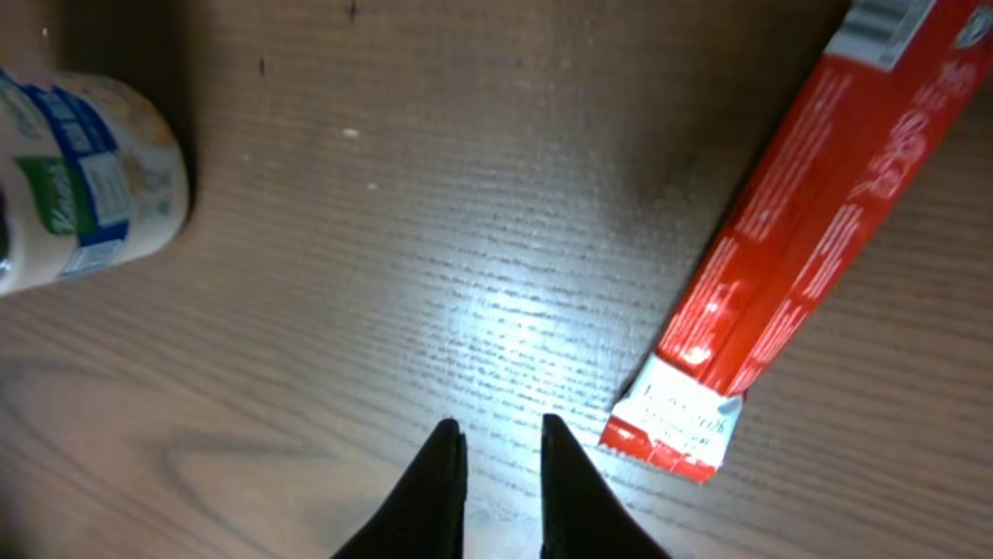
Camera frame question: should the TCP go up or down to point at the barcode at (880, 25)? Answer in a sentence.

Going by the hand-eye camera, the hand must shift toward the barcode at (880, 25) up.

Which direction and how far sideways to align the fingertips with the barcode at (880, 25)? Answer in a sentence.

Lining my fingers up with the barcode at (880, 25) takes a sideways move of 3.2 in right.

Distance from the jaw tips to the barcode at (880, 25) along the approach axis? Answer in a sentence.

The axial distance from the jaws to the barcode at (880, 25) is 1.8 in.

